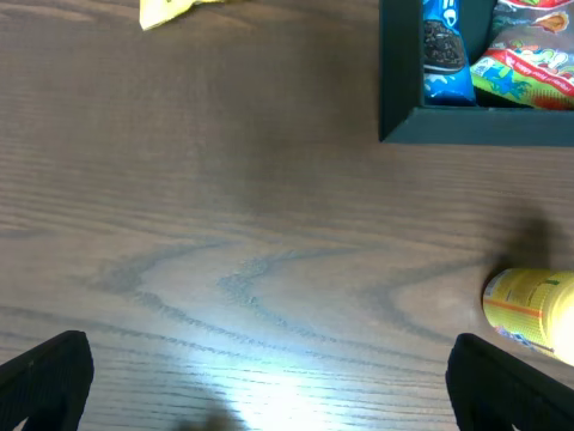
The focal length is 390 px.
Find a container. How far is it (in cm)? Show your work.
Location: (565, 311)
Opposite edges: (563, 361), (565, 271)
Span in pixels = √((565 − 563)² + (361 − 271)²) = 90 px
Real span ≈ 5.1 cm
Depth = focal length × real span ÷ span in pixels = 390 × 5.1 ÷ 90 = 22.1 cm
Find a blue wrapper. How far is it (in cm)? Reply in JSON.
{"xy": [447, 84], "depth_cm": 25.9}
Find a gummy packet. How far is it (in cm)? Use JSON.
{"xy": [556, 65], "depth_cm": 27.0}
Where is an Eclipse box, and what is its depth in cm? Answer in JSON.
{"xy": [415, 123], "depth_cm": 26.6}
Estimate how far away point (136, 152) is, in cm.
31.7
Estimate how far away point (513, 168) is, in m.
0.310
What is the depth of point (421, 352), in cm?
30.0
